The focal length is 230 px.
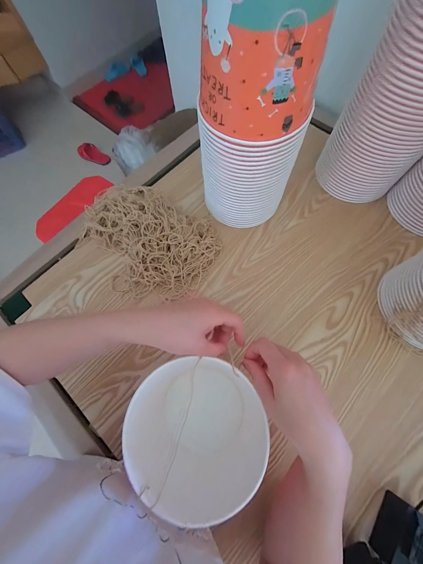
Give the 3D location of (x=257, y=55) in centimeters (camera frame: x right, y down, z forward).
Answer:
(4.5, -22.0, 22.5)

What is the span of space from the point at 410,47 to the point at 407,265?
31.1 cm

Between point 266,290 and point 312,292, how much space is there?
88 millimetres

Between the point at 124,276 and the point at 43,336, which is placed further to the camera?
the point at 124,276

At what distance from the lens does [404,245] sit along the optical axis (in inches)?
18.33

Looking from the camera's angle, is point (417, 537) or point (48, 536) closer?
point (48, 536)

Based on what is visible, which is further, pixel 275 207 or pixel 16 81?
pixel 16 81

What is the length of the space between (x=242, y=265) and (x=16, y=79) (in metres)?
2.12

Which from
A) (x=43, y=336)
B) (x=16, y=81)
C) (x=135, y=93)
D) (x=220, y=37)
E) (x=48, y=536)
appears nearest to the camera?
(x=48, y=536)

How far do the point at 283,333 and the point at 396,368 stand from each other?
0.20m

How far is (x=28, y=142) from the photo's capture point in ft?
5.65

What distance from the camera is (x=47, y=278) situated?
0.47 m

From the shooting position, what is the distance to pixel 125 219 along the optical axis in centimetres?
44.6

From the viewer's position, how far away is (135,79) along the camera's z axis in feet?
6.13

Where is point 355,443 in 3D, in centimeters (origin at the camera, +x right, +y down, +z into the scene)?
(22.7, 25.4, 36.3)

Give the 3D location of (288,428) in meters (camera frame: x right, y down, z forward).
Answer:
(0.074, 0.142, 0.223)

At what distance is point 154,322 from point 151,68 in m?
2.47

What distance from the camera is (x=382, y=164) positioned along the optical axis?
0.44 metres

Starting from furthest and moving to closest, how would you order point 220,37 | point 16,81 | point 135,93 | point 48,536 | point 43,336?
point 135,93 > point 16,81 > point 43,336 > point 220,37 > point 48,536

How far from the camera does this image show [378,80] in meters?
0.35

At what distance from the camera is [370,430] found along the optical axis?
0.37 m

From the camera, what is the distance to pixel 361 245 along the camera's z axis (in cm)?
46.8

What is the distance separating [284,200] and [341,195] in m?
0.12
